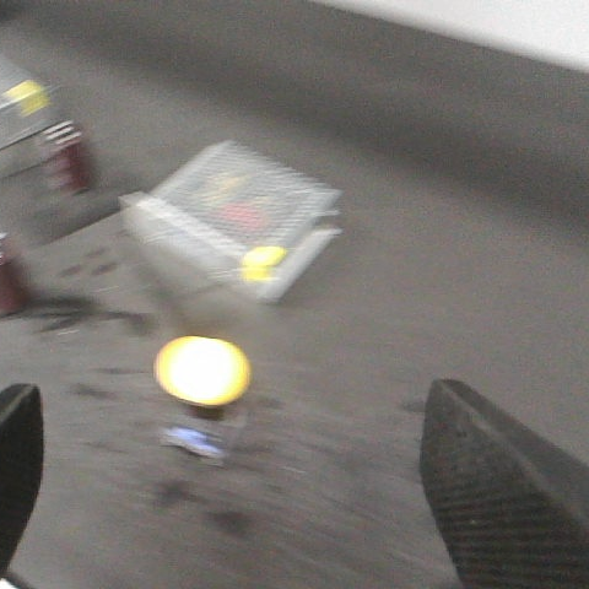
(1) The dark stain near (232, 522) - up or down from the gripper axis in the wrist image?
Solution: down
(2) How far to go forward till I'm level with the dark stain near (232, 522), in m? Leave out the unit.
Solution: 0.162
